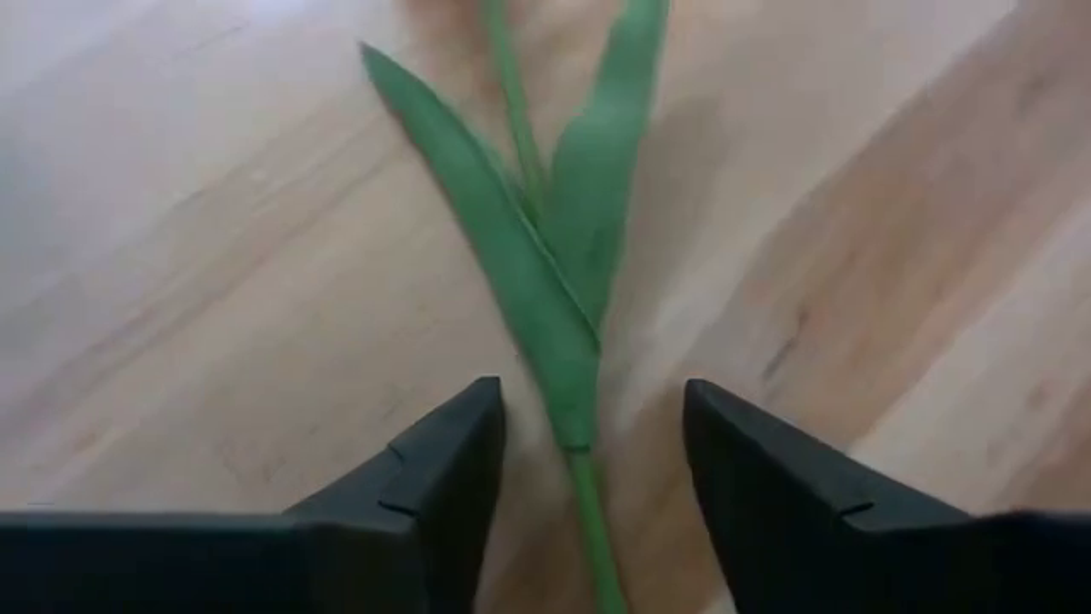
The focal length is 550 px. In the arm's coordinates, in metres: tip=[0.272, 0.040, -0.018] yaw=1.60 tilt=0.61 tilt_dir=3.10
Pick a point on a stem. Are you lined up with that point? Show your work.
Stem: at (594, 502)
Where the gripper would land if lowered vertically: (600, 408)
Error right in the picture: about -0.003 m
Error up in the picture: about -0.017 m
Picture right, in the arm's axes = (cos(yaw), sin(yaw)) = (cos(1.60), sin(1.60)) = (-0.029, 1.000)
Picture up, in the arm's axes = (-sin(yaw), cos(yaw)) = (-1.000, -0.029)
Move = error right * picture right + error up * picture up = -0.003 * (-0.029, 1.000) + (-0.017) * (-1.000, -0.029) = (0.017, -0.003) m
Goal = tip + move = (0.272, 0.040) + (0.017, -0.003) = (0.289, 0.037) m
Distance to move = sqrt(0.017^2 + (-0.003)^2) = 0.017 m
Lined up (within 0.02 m)? 0.017 < 0.02, so yes
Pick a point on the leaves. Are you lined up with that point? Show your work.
Leaves: at (544, 256)
Where the gripper would land if lowered vertically: (600, 408)
Error right in the picture: about -0.011 m
Error up in the picture: about 0.026 m
Picture right, in the arm's axes = (cos(yaw), sin(yaw)) = (cos(1.60), sin(1.60)) = (-0.029, 1.000)
Picture up, in the arm's axes = (-sin(yaw), cos(yaw)) = (-1.000, -0.029)
Move = error right * picture right + error up * picture up = -0.011 * (-0.029, 1.000) + 0.026 * (-1.000, -0.029) = (-0.026, -0.012) m
Goal = tip + move = (0.272, 0.040) + (-0.026, -0.012) = (0.246, 0.028) m
Distance to move = sqrt((-0.026)^2 + (-0.012)^2) = 0.029 m
Lined up (within 0.02 m)? 0.029 >= 0.02, so no
